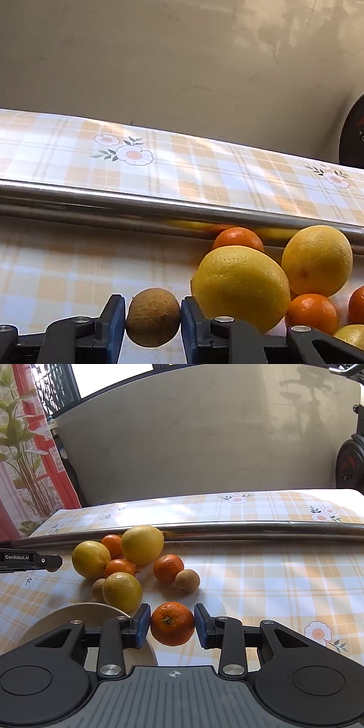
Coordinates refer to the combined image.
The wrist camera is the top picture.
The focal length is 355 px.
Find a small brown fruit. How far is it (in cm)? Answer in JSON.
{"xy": [153, 316], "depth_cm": 13.3}
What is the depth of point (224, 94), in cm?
136.6
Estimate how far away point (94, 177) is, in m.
0.325
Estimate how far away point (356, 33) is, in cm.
115.7
